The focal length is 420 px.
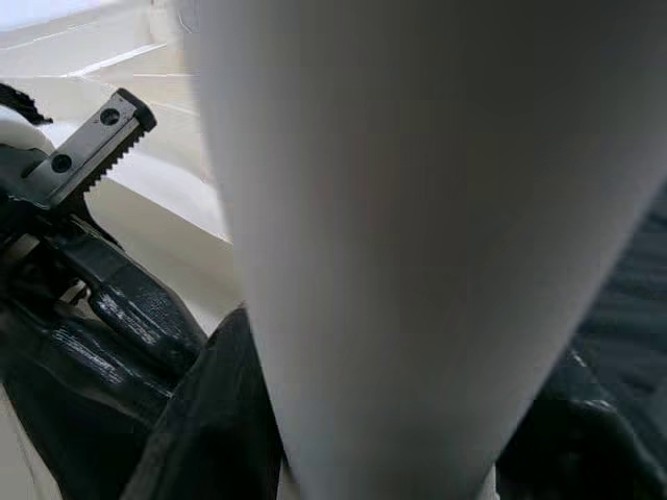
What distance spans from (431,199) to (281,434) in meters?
0.043

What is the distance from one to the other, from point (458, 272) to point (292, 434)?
0.113ft

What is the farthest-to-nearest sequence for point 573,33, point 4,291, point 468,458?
1. point 4,291
2. point 468,458
3. point 573,33

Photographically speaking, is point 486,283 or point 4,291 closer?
point 486,283

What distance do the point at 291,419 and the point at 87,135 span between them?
4.90 inches

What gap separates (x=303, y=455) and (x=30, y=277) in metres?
0.111

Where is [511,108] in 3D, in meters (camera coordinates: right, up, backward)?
(0.017, 0.013, -0.040)

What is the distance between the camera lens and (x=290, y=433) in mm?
62

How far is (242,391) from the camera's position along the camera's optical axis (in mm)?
61

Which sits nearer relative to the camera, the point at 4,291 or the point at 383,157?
the point at 383,157

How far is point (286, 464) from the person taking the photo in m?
0.066

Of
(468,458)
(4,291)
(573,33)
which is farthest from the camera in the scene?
(4,291)

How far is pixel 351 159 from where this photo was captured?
0.142 ft

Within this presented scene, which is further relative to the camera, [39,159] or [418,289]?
[39,159]

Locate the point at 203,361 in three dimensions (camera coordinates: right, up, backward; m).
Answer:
(-0.020, -0.018, -0.065)

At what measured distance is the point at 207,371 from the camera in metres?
0.063

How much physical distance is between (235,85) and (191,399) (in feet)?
0.141

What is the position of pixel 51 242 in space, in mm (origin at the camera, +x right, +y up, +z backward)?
(-85, 1, -127)

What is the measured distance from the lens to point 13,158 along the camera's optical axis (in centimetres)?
13.4

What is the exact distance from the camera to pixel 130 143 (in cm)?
14.2

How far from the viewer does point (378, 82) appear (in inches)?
1.57

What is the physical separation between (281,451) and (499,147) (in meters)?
0.054

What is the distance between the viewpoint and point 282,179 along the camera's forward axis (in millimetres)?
48
